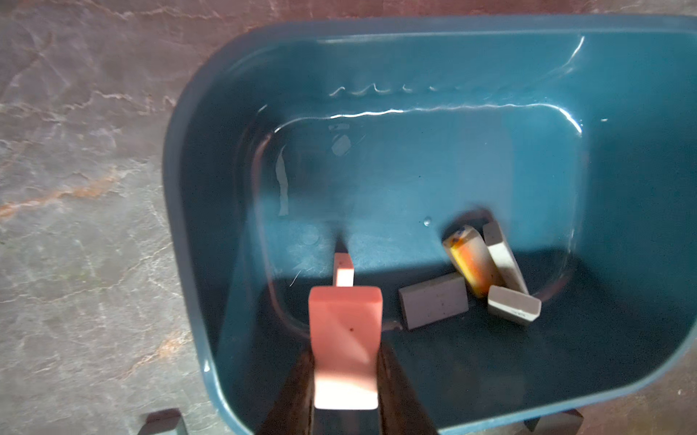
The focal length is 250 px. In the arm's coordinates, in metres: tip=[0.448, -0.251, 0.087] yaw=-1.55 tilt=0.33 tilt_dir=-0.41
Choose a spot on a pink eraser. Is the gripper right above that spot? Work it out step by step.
Pink eraser: at (345, 331)
Spot straight below the gripper: (346, 354)
Error right in the image ≈ -0.002 m
Error up in the image ≈ 0.015 m
Image right, in the arm's axes = (cos(yaw), sin(yaw)) = (cos(-1.55), sin(-1.55)) = (0.021, -1.000)
Image up, in the arm's axes = (-sin(yaw), cos(yaw)) = (1.000, 0.021)
Move = error right × image right + error up × image up = -0.002 × (0.021, -1.000) + 0.015 × (1.000, 0.021) = (0.015, 0.002) m
Target = tip + move = (0.448, -0.251) + (0.015, 0.002) = (0.463, -0.249) m
Length of the move = √(0.015² + 0.002²) = 0.015 m
Lined up (within 0.02 m)? 0.015 < 0.02, so yes
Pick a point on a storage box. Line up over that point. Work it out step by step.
Storage box: at (622, 150)
Spot straight below the gripper: (346, 354)
Error right in the image ≈ 0.175 m
Error up in the image ≈ 0.077 m
Image right, in the arm's axes = (cos(yaw), sin(yaw)) = (cos(-1.55), sin(-1.55)) = (0.021, -1.000)
Image up, in the arm's axes = (-sin(yaw), cos(yaw)) = (1.000, 0.021)
Move = error right × image right + error up × image up = 0.175 × (0.021, -1.000) + 0.077 × (1.000, 0.021) = (0.081, -0.173) m
Target = tip + move = (0.448, -0.251) + (0.081, -0.173) = (0.529, -0.424) m
Length of the move = √(0.081² + (-0.173)²) = 0.191 m
Lined up to begin with (within 0.02 m)? 0.191 ≥ 0.02, so no
